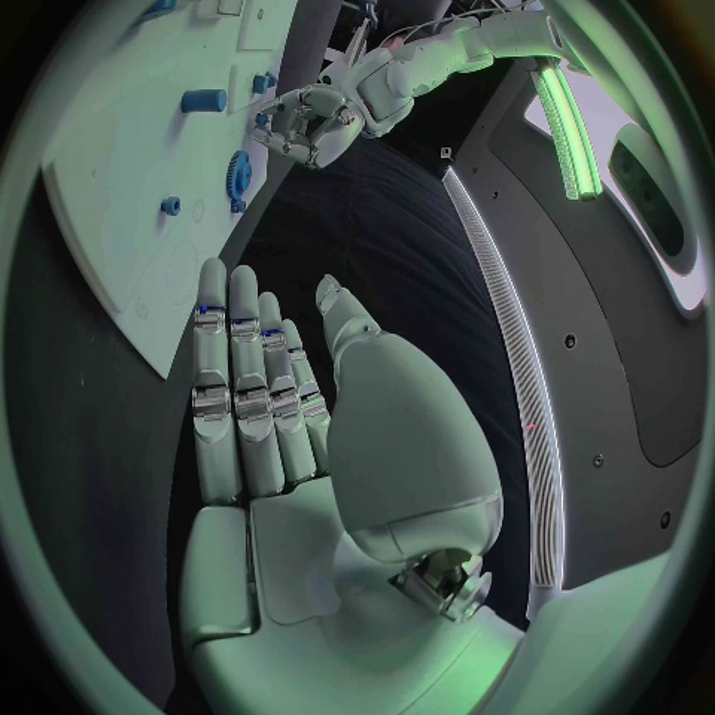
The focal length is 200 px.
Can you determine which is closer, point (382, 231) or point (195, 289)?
point (195, 289)

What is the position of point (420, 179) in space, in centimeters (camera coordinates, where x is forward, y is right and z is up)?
(202.0, 85.8, 175.6)

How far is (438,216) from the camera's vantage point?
181.5 centimetres

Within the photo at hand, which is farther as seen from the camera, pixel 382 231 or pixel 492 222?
pixel 492 222

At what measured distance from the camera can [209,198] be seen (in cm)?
18.4

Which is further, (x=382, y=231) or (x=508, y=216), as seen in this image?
(x=508, y=216)

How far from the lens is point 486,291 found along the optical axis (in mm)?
1817

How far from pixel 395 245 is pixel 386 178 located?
31.87 inches

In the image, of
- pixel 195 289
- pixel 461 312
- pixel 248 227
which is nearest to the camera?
pixel 195 289

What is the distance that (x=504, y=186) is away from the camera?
1.47 metres

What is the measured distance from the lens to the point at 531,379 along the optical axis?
130.6 centimetres

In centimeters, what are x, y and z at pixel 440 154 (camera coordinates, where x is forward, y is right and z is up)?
(222.6, 132.6, 242.4)

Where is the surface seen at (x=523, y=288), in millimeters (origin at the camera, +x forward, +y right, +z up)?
(1388, 1579, 501)

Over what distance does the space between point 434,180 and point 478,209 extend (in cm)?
82.5

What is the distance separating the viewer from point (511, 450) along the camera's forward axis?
45.27 inches

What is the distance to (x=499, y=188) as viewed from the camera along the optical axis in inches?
60.52

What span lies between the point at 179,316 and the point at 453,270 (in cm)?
180.5

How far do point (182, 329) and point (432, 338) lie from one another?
1.11 m

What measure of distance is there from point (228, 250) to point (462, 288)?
5.549 feet

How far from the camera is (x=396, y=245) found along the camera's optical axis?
47.35 inches

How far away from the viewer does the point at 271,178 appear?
42.8 cm

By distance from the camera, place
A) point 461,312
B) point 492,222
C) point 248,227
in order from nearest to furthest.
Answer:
point 248,227 → point 461,312 → point 492,222

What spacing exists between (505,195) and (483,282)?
2.724ft
